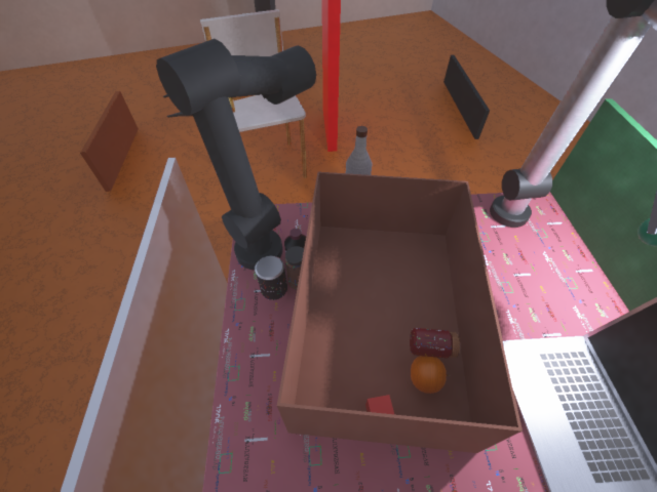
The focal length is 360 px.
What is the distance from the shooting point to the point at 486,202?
3.952 feet

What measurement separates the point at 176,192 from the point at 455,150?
209.5 centimetres

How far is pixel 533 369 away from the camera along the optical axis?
84.3 cm

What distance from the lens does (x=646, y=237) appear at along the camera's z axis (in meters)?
0.69

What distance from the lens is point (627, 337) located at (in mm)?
796

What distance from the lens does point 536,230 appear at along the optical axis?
112.8cm

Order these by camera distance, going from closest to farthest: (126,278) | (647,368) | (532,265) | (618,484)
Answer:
(618,484) → (647,368) → (532,265) → (126,278)

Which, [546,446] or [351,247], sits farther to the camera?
[351,247]

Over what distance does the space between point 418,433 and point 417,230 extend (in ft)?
1.99

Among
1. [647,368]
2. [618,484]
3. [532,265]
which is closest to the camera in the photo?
[618,484]

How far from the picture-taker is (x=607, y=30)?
2.346 ft

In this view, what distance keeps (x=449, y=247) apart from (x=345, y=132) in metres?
1.84

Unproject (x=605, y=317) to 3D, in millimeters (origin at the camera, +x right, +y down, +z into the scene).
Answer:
(729, 188, 941)

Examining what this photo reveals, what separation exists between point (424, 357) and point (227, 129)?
0.66 meters

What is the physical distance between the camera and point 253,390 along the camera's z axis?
0.82 meters

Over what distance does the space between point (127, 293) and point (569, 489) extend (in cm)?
97.2

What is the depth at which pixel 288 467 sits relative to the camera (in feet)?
2.39

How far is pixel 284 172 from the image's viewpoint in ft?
7.84

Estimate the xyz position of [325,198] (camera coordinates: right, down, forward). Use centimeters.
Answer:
(-0.7, -13.8, 103.5)

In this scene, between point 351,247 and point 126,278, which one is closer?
point 351,247

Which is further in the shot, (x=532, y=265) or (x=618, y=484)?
(x=532, y=265)

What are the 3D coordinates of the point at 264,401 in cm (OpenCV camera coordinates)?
(-14.6, 35.3, 80.9)

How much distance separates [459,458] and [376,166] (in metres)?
1.96
